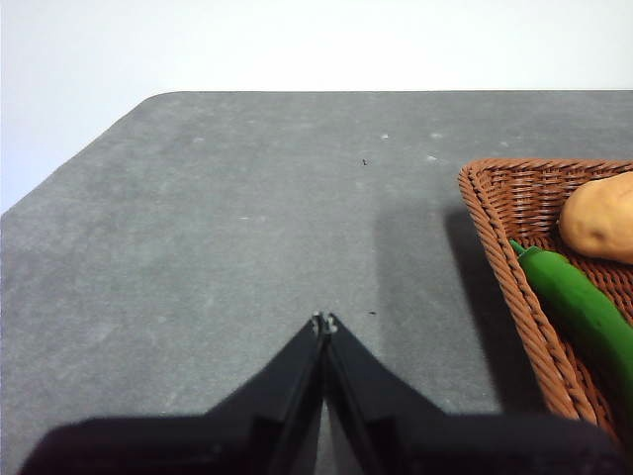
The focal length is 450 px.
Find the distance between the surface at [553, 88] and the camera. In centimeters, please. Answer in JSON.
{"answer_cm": 72.5}

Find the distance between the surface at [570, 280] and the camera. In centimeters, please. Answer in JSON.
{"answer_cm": 26.5}

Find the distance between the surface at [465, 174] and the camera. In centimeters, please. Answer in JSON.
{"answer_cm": 33.8}

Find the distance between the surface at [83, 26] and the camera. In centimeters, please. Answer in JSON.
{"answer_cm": 67.7}

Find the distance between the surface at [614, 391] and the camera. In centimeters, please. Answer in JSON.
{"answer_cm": 23.6}

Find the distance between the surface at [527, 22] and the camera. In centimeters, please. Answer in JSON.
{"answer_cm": 67.1}

